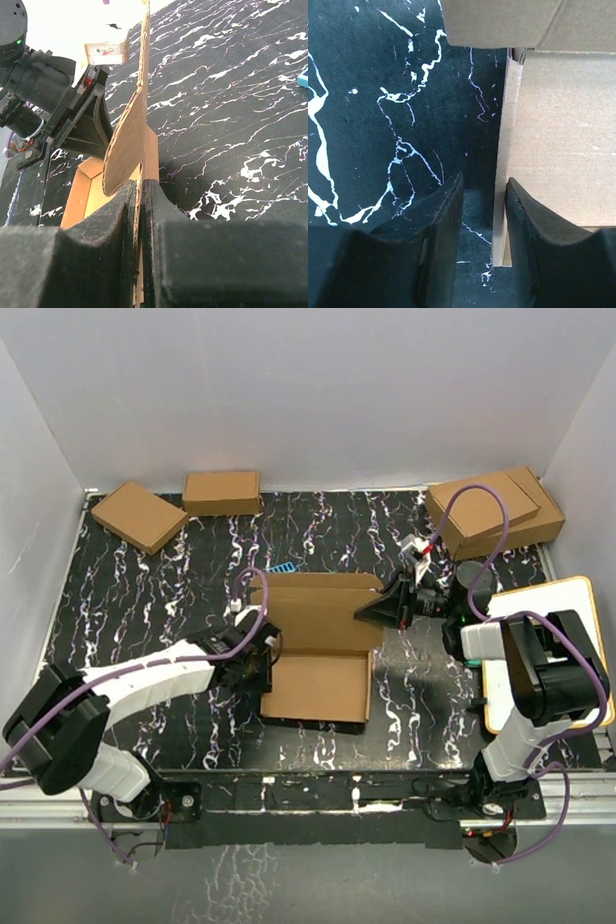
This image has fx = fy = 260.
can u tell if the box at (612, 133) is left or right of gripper For the box at (612, 133), it's right.
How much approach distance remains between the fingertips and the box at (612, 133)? Close to 26mm.
